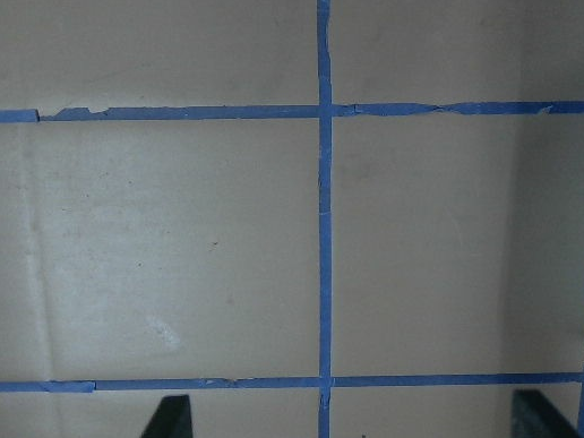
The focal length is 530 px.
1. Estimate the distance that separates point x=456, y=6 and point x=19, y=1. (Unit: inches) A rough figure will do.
13 in.
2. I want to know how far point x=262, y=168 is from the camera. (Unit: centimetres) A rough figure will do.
43 cm.
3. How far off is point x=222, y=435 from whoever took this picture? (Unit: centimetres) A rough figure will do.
49 cm.
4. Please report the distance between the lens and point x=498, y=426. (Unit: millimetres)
481 mm.
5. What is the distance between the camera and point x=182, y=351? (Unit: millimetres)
472 mm.
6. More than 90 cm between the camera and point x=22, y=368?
Nope.
